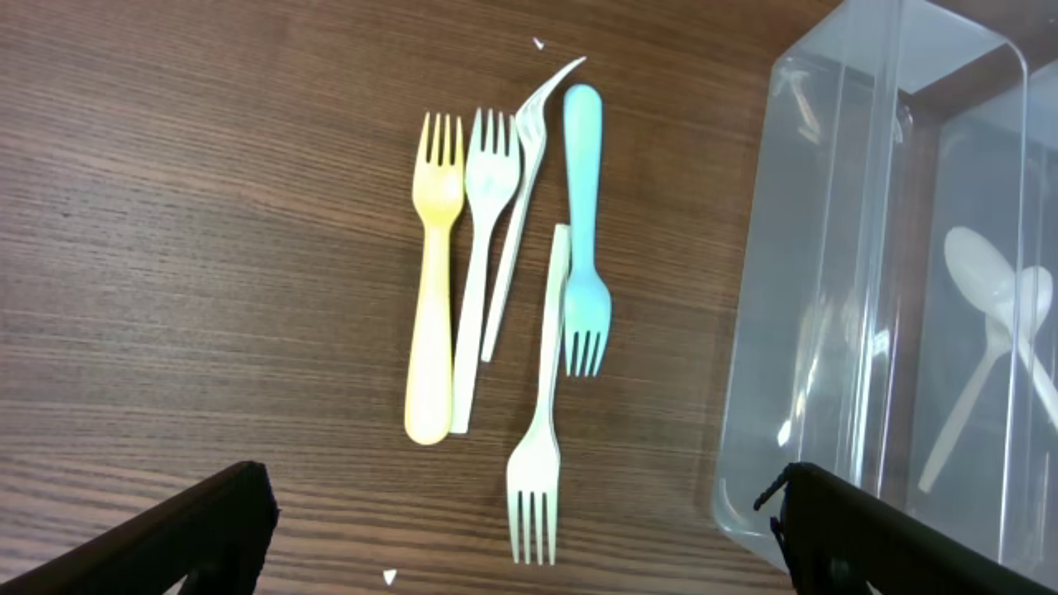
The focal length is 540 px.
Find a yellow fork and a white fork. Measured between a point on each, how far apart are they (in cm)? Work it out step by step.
Yellow fork: pixel (438, 166), depth: about 27.1 cm
White fork: pixel (493, 159), depth: about 26.7 cm
Offset in the image plane: about 2.8 cm
Depth offset = 27.1 - 26.7 = 0.4 cm
Total distance = sqrt(offset in the image plane^2 + depth offset^2) = sqrt(2.8^2 + 0.4^2) = 2.8 cm
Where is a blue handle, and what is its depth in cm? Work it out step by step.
Pixel: (582, 114)
Edges: (582, 85), (582, 266)
Apparent span = 266 - 85 = 181 px
Actual span: about 10.1 cm
Depth = focal length * actual span / apparent span = 540 * 10.1 / 181 = 30.1 cm
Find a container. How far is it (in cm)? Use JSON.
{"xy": [910, 142], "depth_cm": 35.7}
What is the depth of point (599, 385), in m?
0.283
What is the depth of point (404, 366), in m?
0.258
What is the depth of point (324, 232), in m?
0.256
